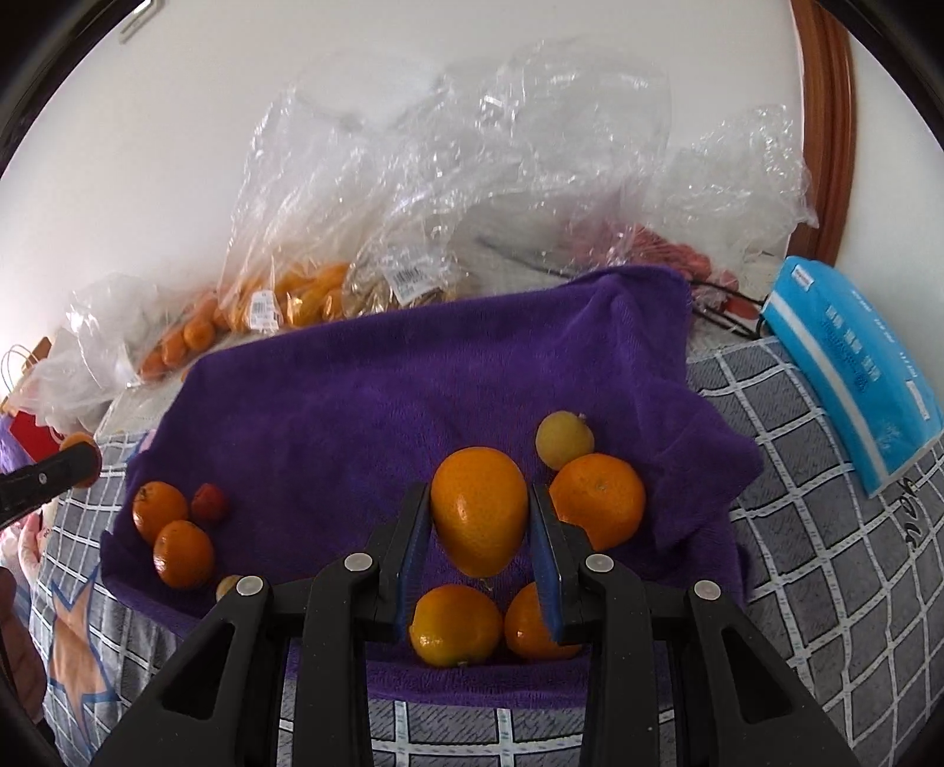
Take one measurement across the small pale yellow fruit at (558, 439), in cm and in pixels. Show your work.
Real size ~ 2.6 cm
Edges: (536, 452), (586, 425)
Size in the image = sqrt((586 - 536)**2 + (452 - 425)**2) = 57 px
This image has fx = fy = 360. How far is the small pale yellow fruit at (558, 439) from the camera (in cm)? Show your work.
Depth = focal length * real size / size in the image = 360 * 2.6 / 57 = 16.4 cm
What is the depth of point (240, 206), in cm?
25.0
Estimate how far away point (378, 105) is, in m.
0.250
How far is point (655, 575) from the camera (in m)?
0.123
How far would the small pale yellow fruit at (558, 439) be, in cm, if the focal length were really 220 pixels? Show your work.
Depth = focal length * real size / size in the image = 220 * 2.6 / 57 = 10.0 cm
